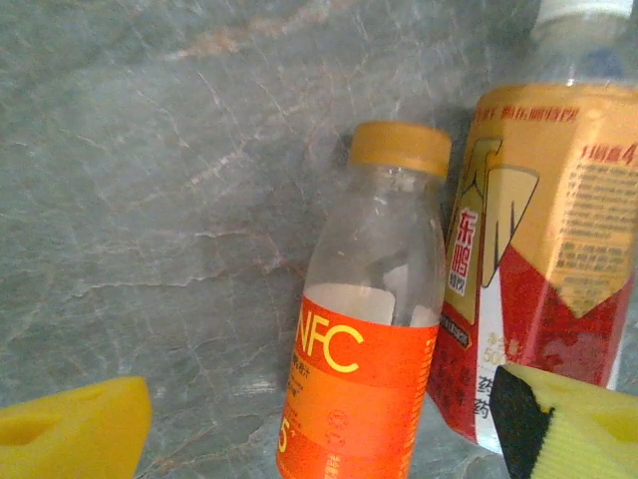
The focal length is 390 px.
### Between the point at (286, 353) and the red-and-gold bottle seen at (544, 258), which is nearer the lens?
red-and-gold bottle seen at (544, 258)

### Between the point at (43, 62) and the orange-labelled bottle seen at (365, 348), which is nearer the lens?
orange-labelled bottle seen at (365, 348)

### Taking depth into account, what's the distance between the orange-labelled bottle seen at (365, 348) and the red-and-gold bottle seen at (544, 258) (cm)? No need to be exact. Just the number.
7

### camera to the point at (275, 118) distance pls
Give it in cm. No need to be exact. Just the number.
18

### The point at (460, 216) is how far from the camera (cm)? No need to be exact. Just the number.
16

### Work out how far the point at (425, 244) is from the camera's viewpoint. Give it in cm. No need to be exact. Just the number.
15

